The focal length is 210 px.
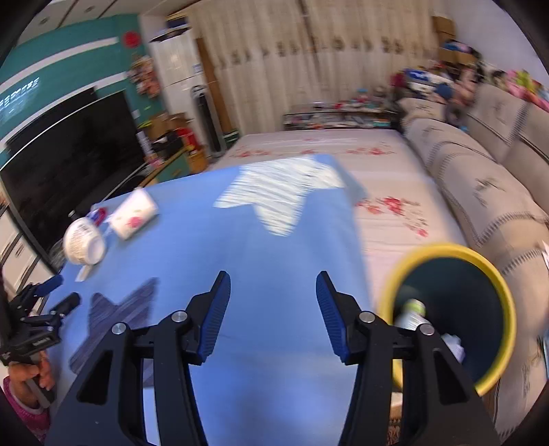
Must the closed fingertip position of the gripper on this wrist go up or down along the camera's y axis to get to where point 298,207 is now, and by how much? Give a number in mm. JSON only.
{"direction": "up", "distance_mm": 59}

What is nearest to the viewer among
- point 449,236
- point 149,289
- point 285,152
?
point 149,289

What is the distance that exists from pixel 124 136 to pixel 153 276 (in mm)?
1964

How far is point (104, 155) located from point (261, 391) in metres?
2.033

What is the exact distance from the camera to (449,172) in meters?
0.823

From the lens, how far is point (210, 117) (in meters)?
2.099

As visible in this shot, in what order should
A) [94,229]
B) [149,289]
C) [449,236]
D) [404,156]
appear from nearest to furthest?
[149,289] → [94,229] → [449,236] → [404,156]

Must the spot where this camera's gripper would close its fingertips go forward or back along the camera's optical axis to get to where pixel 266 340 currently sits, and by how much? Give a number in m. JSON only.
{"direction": "forward", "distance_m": 0.039}

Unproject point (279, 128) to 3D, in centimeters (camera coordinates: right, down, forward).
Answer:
(9.2, -124.1, 254.3)

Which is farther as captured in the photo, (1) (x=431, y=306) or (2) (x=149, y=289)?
(1) (x=431, y=306)

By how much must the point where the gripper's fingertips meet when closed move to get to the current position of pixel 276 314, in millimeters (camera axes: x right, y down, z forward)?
(3, 48, 58)

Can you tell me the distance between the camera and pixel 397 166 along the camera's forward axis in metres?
1.273

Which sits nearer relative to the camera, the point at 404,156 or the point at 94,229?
the point at 94,229

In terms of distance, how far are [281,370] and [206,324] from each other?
0.374ft

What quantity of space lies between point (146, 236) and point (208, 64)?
2.716 meters

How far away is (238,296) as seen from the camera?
209mm

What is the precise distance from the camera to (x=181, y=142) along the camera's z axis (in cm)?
197.1

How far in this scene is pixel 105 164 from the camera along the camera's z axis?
4.480 ft

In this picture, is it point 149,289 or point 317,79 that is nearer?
point 149,289

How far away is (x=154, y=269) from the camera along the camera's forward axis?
25.7 cm

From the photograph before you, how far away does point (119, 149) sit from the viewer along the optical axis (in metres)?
1.479

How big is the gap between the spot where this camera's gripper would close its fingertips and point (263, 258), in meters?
0.111

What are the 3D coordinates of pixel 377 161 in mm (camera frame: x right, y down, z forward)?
(776, -470, 1378)

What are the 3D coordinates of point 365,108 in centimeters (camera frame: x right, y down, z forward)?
(100.8, -126.2, 188.1)

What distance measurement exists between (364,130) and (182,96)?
6.799ft

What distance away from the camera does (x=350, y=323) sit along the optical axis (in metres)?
0.074

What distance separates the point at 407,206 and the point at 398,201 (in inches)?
2.40
